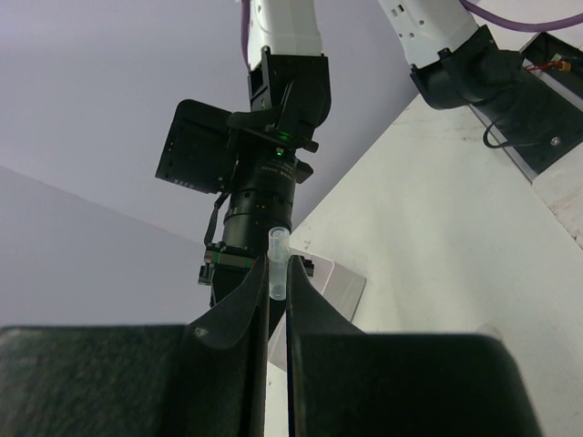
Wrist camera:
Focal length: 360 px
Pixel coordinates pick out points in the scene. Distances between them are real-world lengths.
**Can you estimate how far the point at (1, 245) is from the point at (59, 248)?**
Approx. 10.4 cm

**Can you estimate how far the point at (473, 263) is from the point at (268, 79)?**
Approx. 31.9 cm

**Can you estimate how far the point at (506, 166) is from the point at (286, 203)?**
Approx. 30.7 cm

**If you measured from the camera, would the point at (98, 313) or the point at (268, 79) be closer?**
The point at (268, 79)

